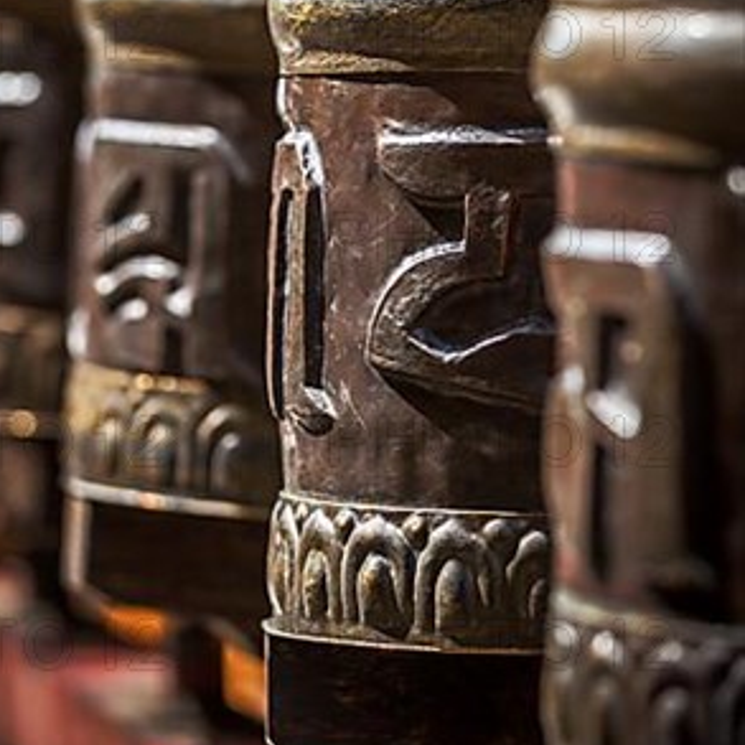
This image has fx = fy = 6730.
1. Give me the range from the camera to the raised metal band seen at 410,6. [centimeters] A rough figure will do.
~197cm
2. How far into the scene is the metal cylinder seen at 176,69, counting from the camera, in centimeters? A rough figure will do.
~226cm
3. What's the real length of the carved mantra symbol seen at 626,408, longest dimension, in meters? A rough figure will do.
~0.09m
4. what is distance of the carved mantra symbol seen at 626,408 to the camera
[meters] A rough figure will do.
~1.77m
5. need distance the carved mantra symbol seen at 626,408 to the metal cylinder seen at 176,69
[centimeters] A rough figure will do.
~52cm
